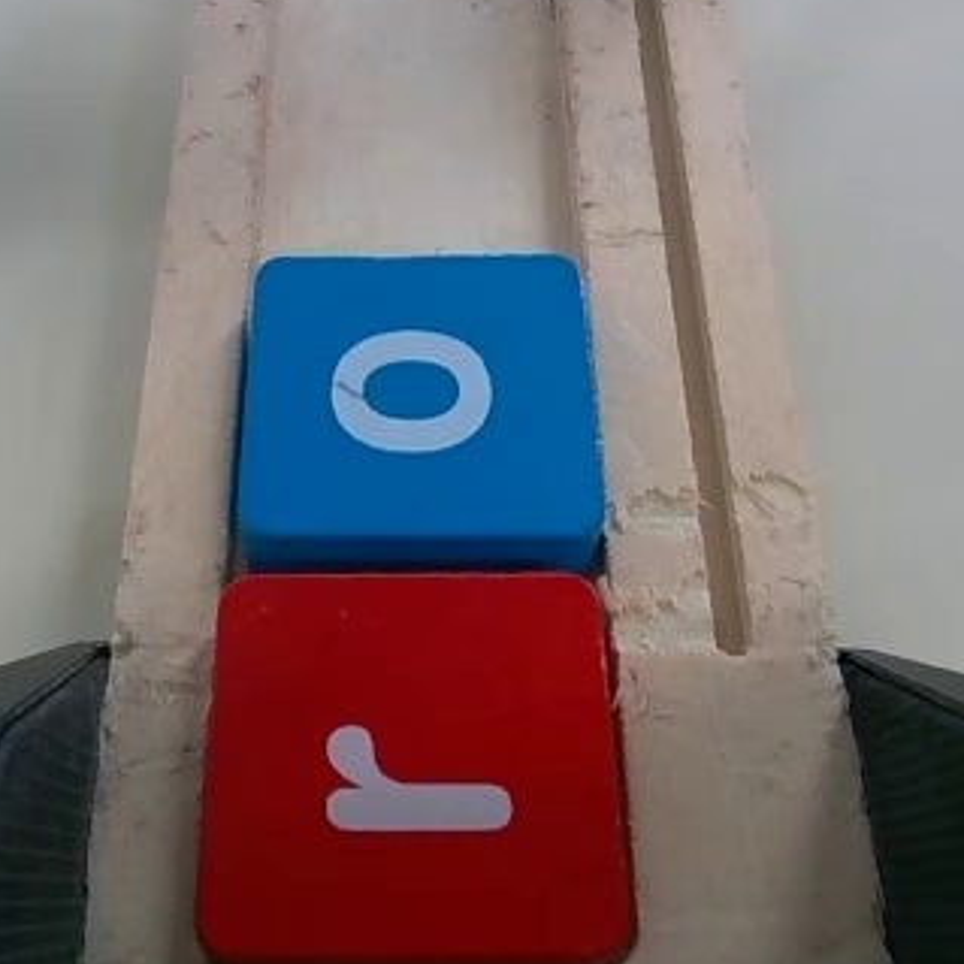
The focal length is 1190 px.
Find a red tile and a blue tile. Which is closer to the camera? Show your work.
Red tile: at (463, 841), depth: about 8.7 cm
Blue tile: at (418, 424), depth: about 10.7 cm
Compare the depths: 8.7 < 10.7
Closer to the camera: red tile
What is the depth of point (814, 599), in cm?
10.2
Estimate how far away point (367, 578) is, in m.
0.099
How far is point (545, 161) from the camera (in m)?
0.130
